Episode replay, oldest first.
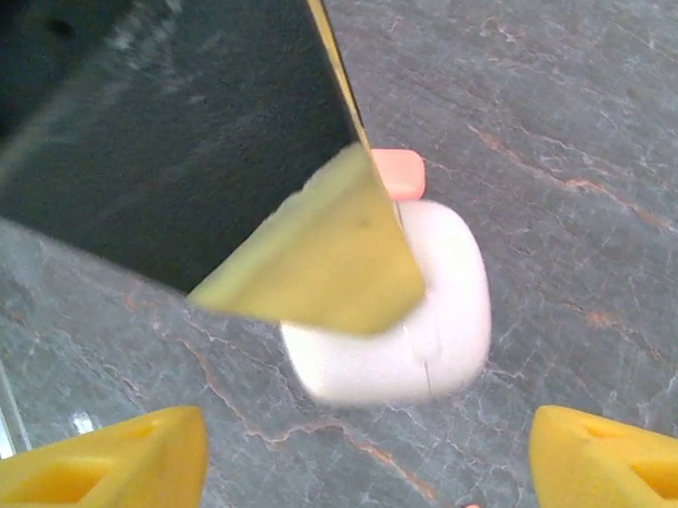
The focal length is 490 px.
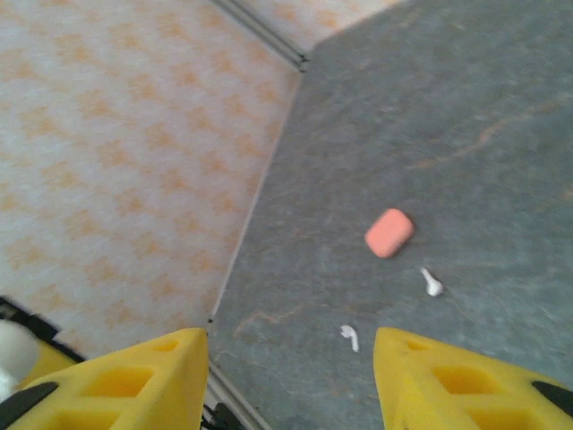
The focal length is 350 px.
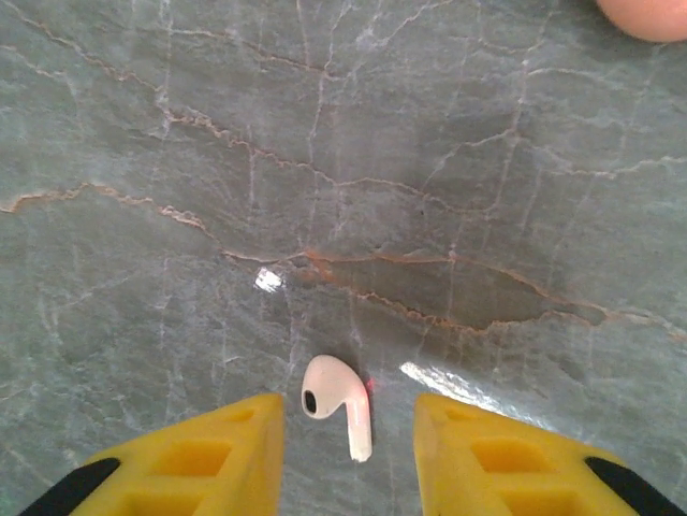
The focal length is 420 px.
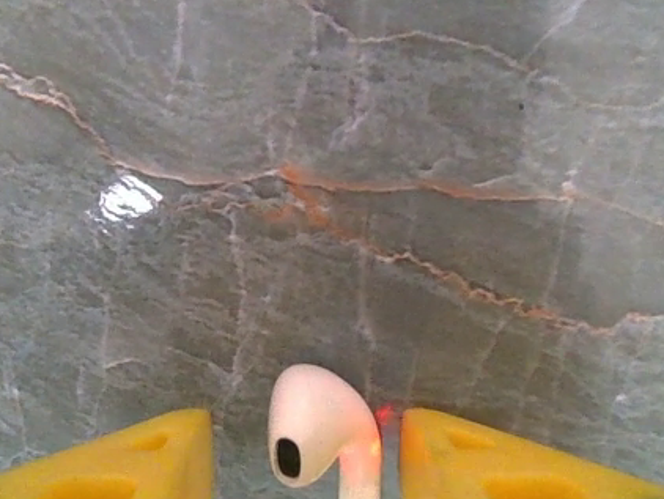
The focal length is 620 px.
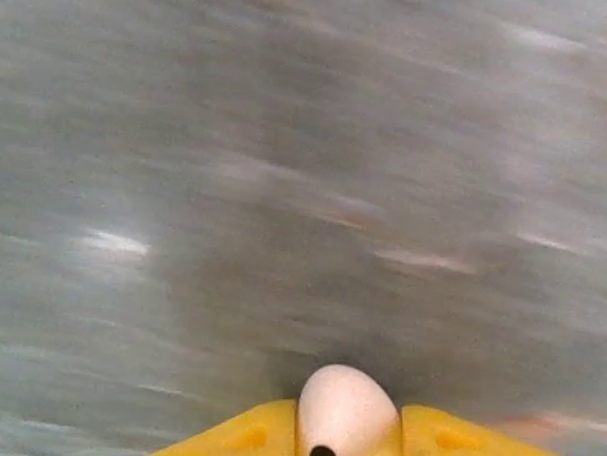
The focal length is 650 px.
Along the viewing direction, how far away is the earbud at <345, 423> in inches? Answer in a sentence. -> The depth is 3.4 inches.
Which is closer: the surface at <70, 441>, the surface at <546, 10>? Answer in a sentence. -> The surface at <546, 10> is closer.
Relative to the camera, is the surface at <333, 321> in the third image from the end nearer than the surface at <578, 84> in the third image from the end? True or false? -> False
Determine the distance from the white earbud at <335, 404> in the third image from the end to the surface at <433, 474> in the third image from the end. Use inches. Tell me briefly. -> About 1.5 inches, straight-line.
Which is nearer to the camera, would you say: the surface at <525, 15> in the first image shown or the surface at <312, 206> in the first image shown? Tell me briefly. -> the surface at <312, 206> in the first image shown
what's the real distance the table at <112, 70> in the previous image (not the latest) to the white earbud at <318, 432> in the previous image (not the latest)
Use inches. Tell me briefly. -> Around 2.2 inches.
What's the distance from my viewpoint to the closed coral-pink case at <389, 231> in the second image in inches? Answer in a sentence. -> It's 16.7 inches away.
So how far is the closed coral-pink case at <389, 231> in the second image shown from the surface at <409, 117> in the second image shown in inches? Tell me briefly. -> Somewhere around 7.0 inches.
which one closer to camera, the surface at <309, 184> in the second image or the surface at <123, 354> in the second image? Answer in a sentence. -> The surface at <123, 354> in the second image is the nearer one.
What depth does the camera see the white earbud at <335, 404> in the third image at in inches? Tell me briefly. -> Close to 4.2 inches.
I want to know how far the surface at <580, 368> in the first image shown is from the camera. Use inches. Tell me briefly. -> Close to 12.7 inches.
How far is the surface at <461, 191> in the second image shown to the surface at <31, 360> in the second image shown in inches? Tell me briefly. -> About 15.6 inches apart.
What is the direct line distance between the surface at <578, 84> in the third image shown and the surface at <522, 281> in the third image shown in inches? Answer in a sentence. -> That's roughly 1.7 inches.
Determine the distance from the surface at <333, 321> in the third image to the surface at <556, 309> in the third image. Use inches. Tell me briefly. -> approx 2.2 inches
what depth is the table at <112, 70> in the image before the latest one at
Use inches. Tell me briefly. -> 3.2 inches, roughly.
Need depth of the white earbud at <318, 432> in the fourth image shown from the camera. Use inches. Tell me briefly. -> Approximately 3.3 inches.
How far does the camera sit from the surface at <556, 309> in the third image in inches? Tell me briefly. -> Looks like 3.9 inches.
